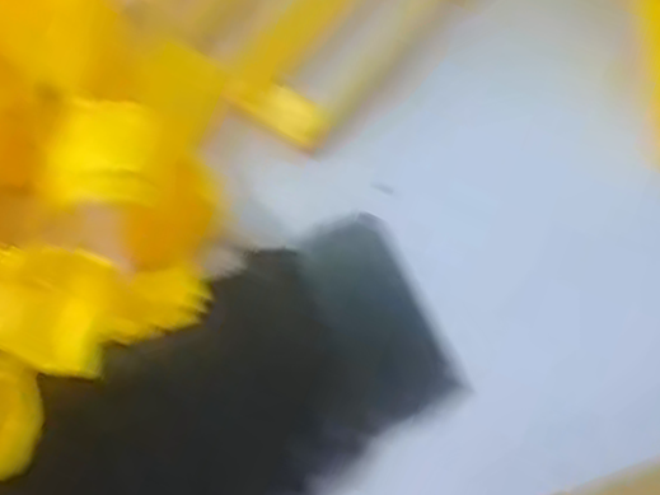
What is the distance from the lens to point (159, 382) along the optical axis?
1.410 feet

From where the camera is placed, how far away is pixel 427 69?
0.498 meters

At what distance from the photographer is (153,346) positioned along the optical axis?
43.3cm

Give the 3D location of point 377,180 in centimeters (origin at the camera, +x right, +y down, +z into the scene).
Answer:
(2.3, -3.3, 48.9)

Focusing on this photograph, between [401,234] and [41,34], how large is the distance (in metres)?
0.188

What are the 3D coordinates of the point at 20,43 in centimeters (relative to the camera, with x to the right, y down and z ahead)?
(-13.8, -9.2, 46.1)

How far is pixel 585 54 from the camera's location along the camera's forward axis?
50.8 centimetres

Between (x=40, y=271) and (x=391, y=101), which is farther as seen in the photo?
(x=391, y=101)

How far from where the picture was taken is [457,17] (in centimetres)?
50.4

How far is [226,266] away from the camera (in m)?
0.446

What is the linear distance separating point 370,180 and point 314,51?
69mm

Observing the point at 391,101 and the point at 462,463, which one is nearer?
the point at 462,463

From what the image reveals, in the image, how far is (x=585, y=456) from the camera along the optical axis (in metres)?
0.425

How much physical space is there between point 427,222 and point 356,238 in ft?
0.135

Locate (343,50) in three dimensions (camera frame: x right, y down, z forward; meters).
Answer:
(0.007, -0.097, 0.494)

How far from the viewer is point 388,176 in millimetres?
490

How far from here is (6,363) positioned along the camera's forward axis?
0.414m

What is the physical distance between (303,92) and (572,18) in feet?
0.475

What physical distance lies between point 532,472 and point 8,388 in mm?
214

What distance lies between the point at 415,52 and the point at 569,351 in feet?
0.538
